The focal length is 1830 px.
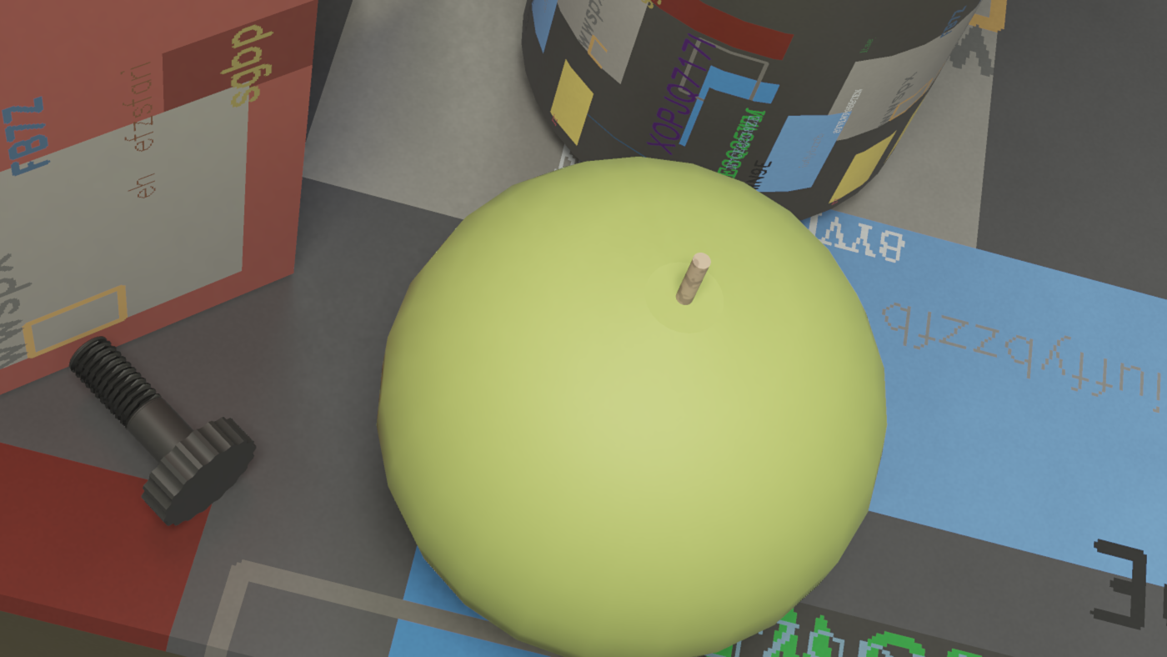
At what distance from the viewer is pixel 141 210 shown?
0.281 m

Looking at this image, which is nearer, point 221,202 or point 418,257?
point 221,202

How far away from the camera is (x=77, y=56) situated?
9.46 inches

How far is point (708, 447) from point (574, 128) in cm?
10.5

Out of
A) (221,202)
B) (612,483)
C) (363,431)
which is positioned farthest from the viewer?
(363,431)

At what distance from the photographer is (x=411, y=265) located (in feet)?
1.093

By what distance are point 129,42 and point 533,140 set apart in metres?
0.118

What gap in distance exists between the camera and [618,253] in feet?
0.845

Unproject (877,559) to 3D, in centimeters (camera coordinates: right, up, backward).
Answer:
(5.2, -4.1, -32.2)

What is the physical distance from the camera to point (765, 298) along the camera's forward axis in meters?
0.259

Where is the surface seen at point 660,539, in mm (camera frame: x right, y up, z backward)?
(11, -29, -251)

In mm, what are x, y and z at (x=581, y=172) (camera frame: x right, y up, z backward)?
(0, 23, -275)

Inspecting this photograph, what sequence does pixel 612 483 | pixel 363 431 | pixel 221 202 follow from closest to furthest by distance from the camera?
pixel 612 483, pixel 221 202, pixel 363 431

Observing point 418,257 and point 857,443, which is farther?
point 418,257

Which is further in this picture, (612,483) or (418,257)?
(418,257)

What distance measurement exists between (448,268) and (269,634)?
72 millimetres

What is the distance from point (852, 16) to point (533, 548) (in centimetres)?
9.9

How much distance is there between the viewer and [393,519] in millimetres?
309

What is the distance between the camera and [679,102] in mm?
314

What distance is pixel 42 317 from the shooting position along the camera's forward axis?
0.292m

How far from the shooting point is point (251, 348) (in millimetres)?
319

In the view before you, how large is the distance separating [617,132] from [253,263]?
6.9 centimetres

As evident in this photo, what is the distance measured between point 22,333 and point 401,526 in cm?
6.9
